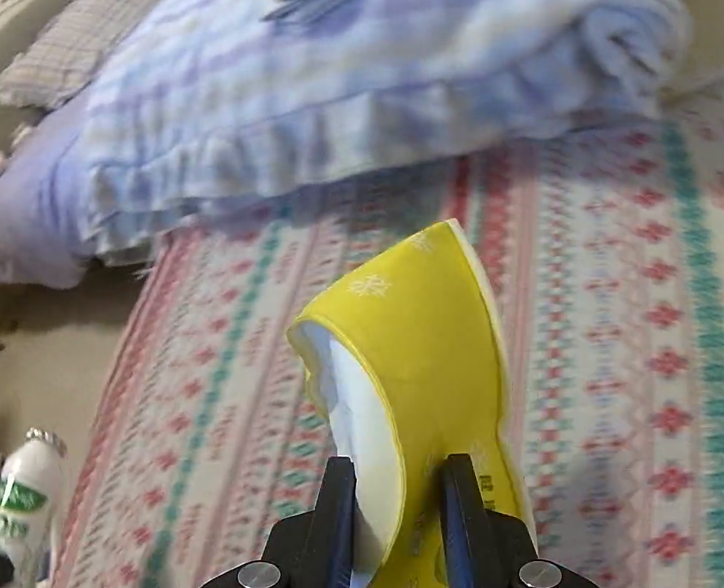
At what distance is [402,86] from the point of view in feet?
1.085

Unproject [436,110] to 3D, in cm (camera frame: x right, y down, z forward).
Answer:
(4.6, -11.8, 33.1)

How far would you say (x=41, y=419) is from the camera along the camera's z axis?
1.120 m

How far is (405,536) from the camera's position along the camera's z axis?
8.8cm

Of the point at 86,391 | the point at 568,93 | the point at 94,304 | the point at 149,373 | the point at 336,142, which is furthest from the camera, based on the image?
the point at 94,304

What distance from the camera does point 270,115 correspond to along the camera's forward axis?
15.37 inches

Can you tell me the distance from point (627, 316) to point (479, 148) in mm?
158

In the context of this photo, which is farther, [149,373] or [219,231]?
[219,231]

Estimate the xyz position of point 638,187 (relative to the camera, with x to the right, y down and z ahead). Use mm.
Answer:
(168, -68, 296)

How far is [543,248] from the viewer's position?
1.003ft

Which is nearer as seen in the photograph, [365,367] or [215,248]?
[365,367]

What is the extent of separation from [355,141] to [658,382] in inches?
9.40

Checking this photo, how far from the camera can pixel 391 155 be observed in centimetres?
35.2

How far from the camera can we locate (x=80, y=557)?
33.5 centimetres

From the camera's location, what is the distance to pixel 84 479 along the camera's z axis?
0.385m

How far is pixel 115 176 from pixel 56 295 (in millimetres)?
1179

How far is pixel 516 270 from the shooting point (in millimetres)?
306

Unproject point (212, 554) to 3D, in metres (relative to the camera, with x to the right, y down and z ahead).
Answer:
(-0.091, 0.152, 0.285)

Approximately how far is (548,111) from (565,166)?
4.0cm

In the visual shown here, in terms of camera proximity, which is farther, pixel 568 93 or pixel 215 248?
pixel 215 248

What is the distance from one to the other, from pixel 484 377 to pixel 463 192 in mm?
279

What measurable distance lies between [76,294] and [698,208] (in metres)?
1.529

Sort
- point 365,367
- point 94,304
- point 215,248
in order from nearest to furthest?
1. point 365,367
2. point 215,248
3. point 94,304
